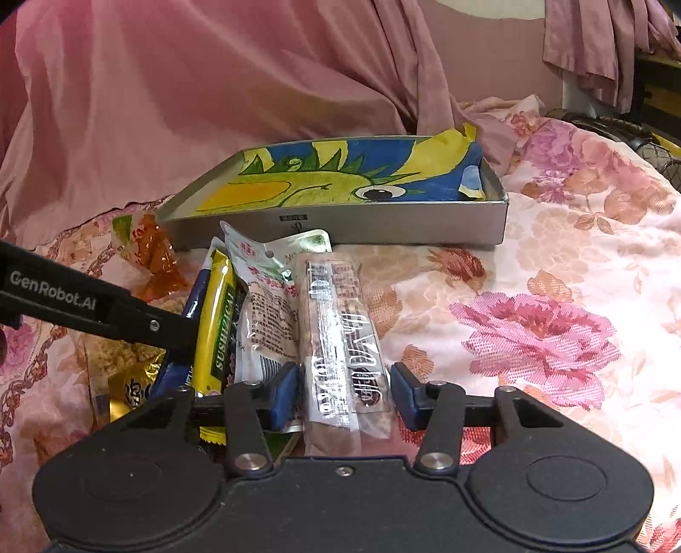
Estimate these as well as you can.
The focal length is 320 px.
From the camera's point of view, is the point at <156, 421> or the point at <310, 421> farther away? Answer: In terms of distance to the camera, between the point at <310, 421> and the point at <156, 421> the larger belongs to the point at <310, 421>.
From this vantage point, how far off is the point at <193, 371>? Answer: The camera sees the point at <193, 371> at a depth of 0.133 metres.
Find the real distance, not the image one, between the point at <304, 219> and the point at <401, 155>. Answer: Taking depth into account, the point at <304, 219> and the point at <401, 155> are 0.239 metres apart.
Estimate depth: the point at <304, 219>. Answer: The point at <304, 219> lies at roughly 0.241 metres from the camera.
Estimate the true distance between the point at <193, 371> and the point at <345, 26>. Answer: The point at <193, 371> and the point at <345, 26> are 0.494 metres apart.
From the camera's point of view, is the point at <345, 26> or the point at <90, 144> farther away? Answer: Seen from the camera, of the point at <90, 144> and the point at <345, 26> the further one is the point at <90, 144>.
